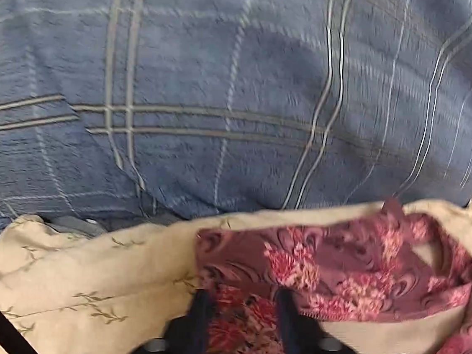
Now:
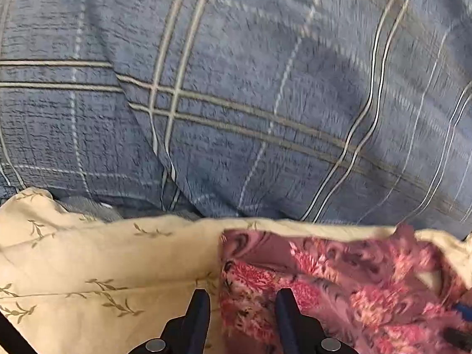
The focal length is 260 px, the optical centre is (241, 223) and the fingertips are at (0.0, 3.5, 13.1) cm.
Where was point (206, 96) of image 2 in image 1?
[158, 106]
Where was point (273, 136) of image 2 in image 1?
[232, 132]
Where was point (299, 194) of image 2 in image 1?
[274, 182]
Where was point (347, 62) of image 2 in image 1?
[296, 42]
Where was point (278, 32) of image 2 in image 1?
[218, 28]
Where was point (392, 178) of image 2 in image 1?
[371, 153]
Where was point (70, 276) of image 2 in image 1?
[60, 293]
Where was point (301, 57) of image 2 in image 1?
[247, 47]
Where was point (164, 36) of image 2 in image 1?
[107, 58]
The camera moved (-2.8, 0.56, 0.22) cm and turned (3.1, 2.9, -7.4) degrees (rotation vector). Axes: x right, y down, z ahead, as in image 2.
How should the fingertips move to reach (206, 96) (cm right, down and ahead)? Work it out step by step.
In image 1: (158, 106)
Lens distortion: too large to triangulate
Estimated depth ≈ 14.0 cm
Right of the camera ≈ -2.1 cm
Down from the camera ≈ -7.5 cm
Offset = (right, down, depth) - fingertips = (-2.1, -7.5, 14.0) - (0.0, 3.5, 13.1) = (-2.1, -11.0, 0.9) cm
Would the fingertips close on that exact spot? no
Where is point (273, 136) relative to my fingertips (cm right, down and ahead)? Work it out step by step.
In image 1: (232, 132)
Lens distortion: small
Without the rotation = (232, 132) rotated by (-3.1, -2.9, 7.4) degrees = (230, 146)
Disparity in x = 230 - 273 = -43 px
Pixels from centre = 230 - 241 = -11 px
Depth = (focal length * move right - pixels from centre * move ahead) / disparity = (260 * (-2.8) - (-11) * 0.22) / (-43) = (-728 - (-2.42)) / (-43) = -725.58 / (-43) = 16.9 cm
Right of the camera ≈ 2.1 cm
Down from the camera ≈ -5.9 cm
Offset = (right, down, depth) - fingertips = (2.1, -5.9, 16.9) - (0.0, 3.5, 13.1) = (2.1, -9.4, 3.8) cm
Would the fingertips close on that exact spot? no
